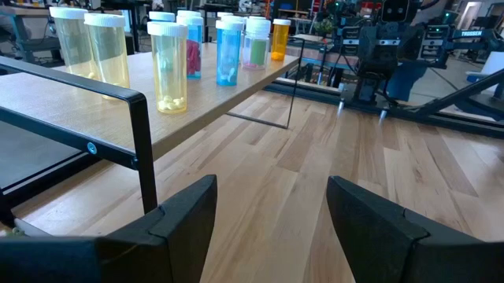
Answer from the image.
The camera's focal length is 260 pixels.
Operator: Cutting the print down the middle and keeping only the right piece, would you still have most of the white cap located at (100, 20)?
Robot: no
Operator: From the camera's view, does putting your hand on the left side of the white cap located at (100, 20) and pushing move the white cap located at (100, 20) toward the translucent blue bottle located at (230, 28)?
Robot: yes
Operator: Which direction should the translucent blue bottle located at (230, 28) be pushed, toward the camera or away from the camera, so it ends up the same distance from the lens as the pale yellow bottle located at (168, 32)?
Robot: toward the camera
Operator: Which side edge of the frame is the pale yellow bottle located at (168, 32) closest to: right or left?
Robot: left
